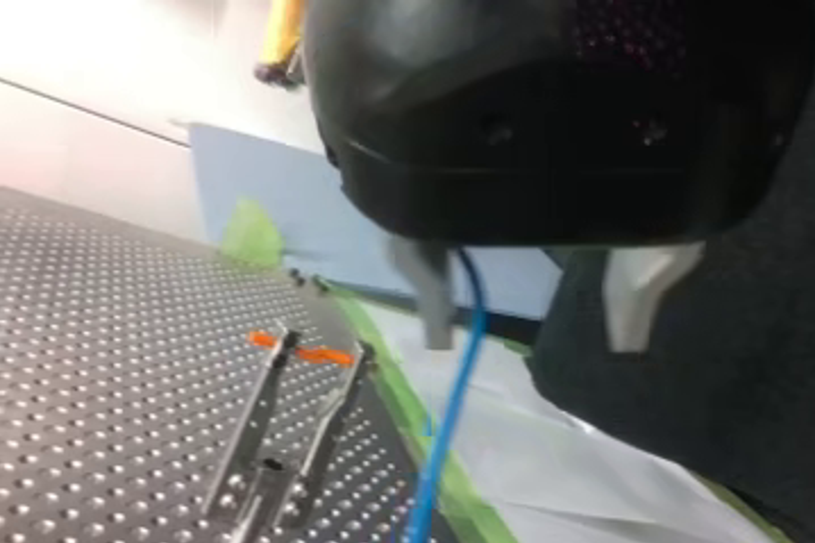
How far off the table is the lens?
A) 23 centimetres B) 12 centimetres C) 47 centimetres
A)
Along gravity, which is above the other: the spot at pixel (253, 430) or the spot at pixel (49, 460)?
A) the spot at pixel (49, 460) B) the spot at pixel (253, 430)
B)
